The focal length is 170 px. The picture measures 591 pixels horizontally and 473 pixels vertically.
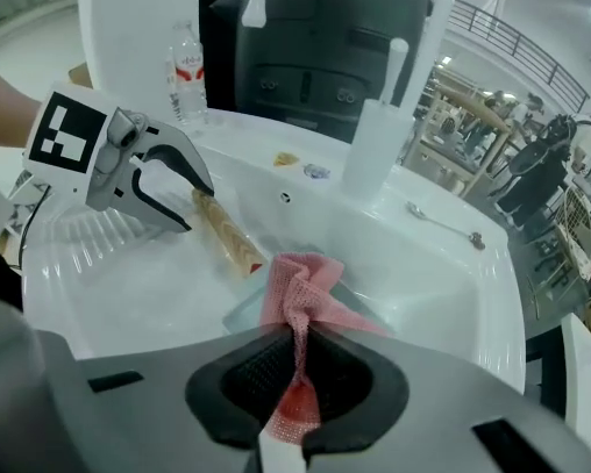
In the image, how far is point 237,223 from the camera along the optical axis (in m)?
0.340

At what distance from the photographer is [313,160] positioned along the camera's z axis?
26.6cm

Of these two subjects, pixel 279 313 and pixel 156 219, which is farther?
pixel 156 219

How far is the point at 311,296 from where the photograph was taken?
10.2 cm

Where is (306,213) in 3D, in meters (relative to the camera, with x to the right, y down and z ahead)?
(0.017, -0.035, 0.263)

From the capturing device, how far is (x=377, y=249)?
0.231m

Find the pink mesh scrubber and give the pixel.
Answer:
(300, 291)

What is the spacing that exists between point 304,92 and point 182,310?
61.5 centimetres

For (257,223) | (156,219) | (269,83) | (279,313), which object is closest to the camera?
(279,313)

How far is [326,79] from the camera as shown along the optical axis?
15.09 inches

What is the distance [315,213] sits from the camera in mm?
254

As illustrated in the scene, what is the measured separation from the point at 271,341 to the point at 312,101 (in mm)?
585

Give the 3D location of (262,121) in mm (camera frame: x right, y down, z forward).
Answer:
(-68, -228, 308)

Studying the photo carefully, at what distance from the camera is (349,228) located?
9.34 inches

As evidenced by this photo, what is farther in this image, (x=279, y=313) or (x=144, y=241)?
(x=144, y=241)

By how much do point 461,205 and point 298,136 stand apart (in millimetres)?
300

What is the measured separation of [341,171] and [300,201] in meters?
0.079

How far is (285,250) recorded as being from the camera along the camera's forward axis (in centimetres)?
33.2
